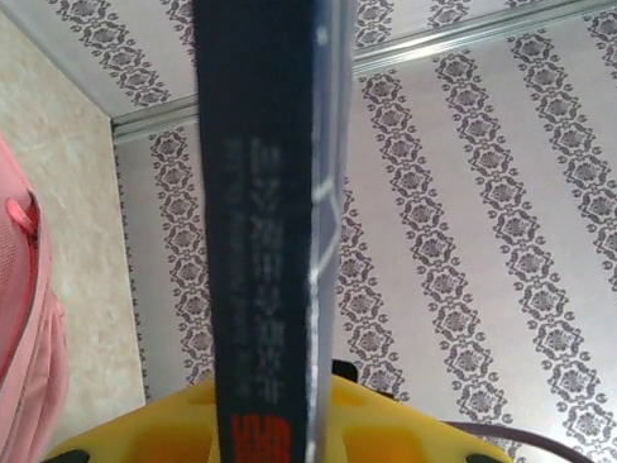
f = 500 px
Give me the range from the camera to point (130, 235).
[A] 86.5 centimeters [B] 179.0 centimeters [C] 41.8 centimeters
A
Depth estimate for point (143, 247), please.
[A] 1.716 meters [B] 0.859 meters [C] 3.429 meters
B
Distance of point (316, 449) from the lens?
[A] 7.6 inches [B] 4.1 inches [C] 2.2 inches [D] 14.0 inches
C
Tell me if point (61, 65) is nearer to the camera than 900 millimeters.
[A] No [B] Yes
B
